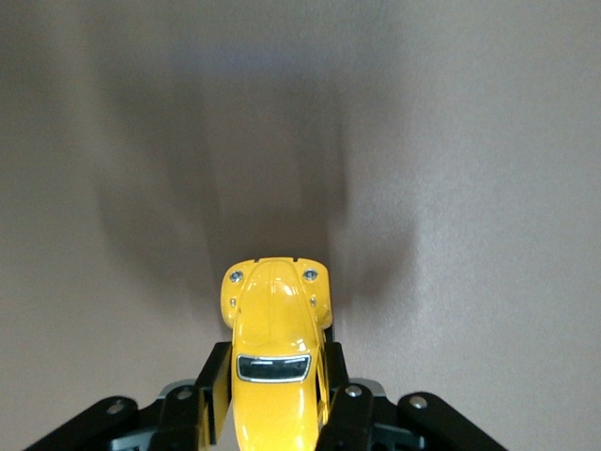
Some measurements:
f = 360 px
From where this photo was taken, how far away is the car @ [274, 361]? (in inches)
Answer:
Approx. 5.2 in
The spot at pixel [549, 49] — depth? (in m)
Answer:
Approx. 0.133 m
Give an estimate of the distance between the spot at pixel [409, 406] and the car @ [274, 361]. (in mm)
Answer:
Approx. 50 mm
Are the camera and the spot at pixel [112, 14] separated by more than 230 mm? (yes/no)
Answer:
No
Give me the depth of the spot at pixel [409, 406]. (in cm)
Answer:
Approx. 10.6 cm
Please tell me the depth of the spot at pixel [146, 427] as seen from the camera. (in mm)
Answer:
Approx. 106 mm
